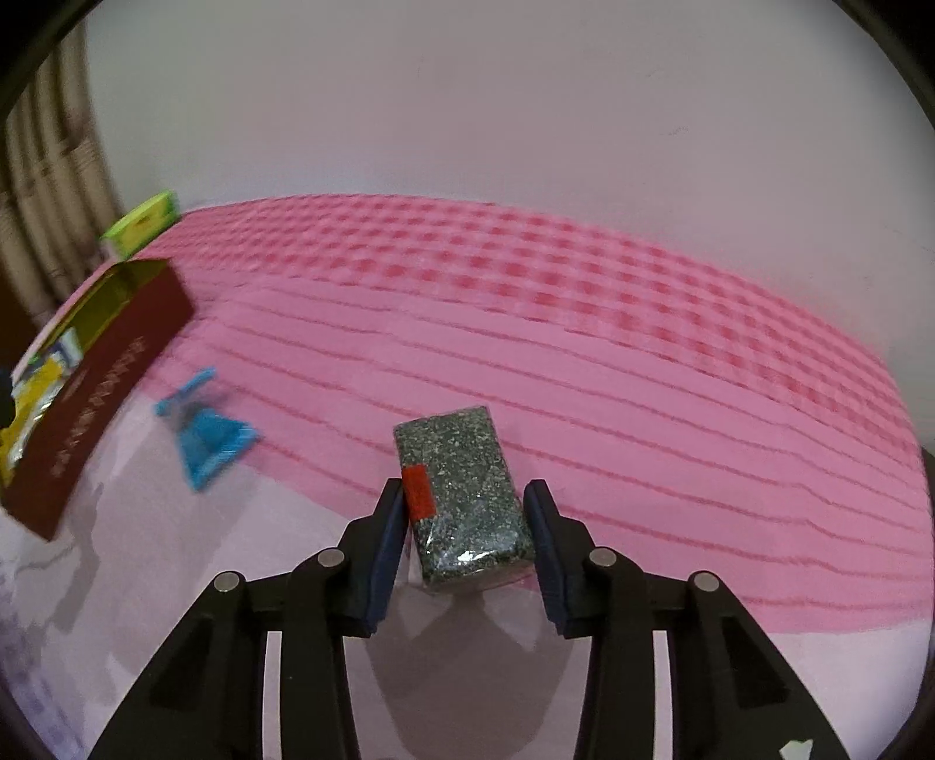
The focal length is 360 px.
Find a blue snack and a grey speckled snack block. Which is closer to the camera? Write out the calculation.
Blue snack: pixel (208, 436), depth ≈ 13.5 cm
Grey speckled snack block: pixel (462, 468), depth ≈ 10.9 cm
Depths: 10.9 < 13.5
Answer: grey speckled snack block
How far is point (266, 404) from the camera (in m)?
0.164
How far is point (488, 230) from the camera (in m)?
0.267
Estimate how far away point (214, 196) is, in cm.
40.5
